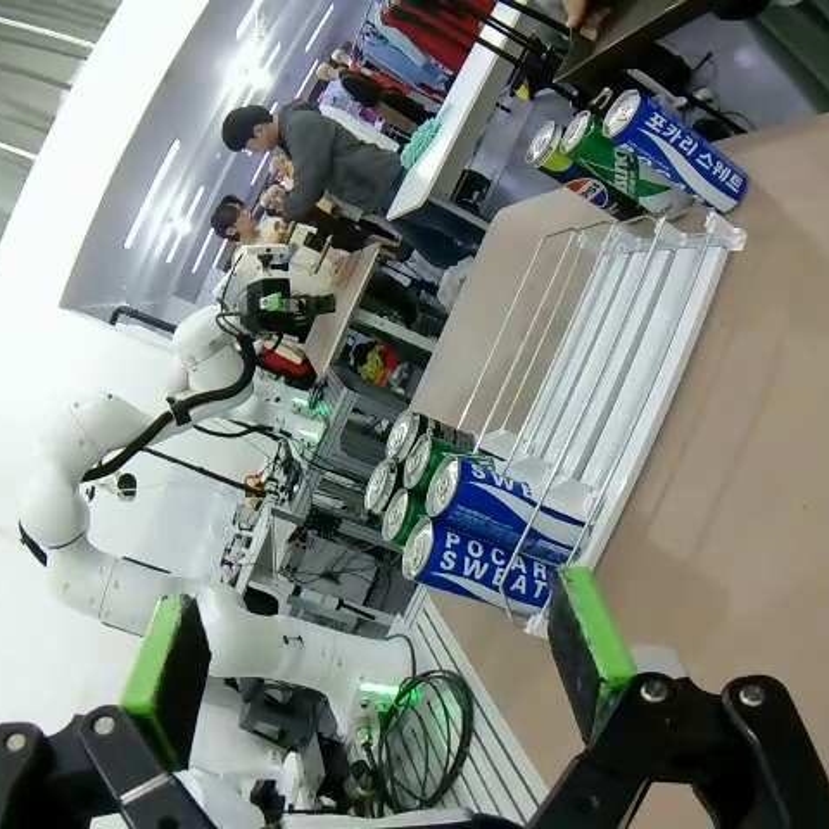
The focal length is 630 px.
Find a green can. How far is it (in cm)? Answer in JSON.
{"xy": [405, 513], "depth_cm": 55.0}
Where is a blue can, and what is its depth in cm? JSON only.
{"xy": [638, 125], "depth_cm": 43.4}
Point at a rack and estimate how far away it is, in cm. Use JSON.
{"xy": [581, 444], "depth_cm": 57.7}
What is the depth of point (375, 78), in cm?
460.8
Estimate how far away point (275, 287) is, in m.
0.96
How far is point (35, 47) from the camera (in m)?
3.27
